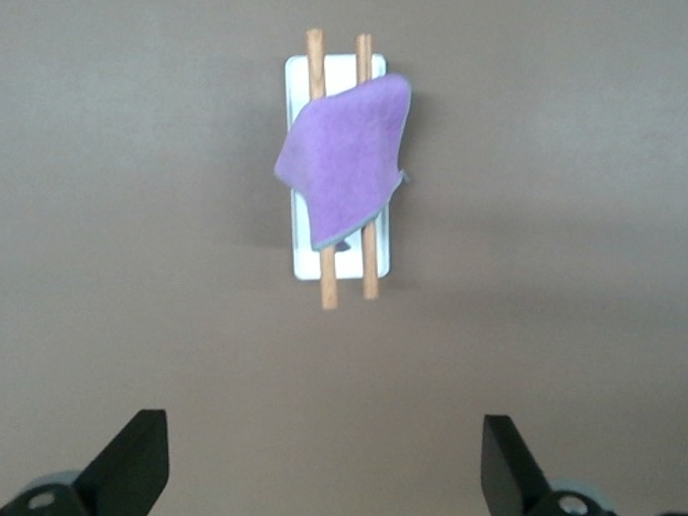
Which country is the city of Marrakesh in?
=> Morocco
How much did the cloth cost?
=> I can't tell the cloth's price from a photo.
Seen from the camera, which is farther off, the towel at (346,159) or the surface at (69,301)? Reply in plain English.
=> The surface at (69,301).
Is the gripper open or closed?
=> Open
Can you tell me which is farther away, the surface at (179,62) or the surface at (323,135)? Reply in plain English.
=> The surface at (179,62).
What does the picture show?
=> A purple cloth lies across two wooden rods on a white rectangular object, with two dark gripper fingers at the bottom edge.
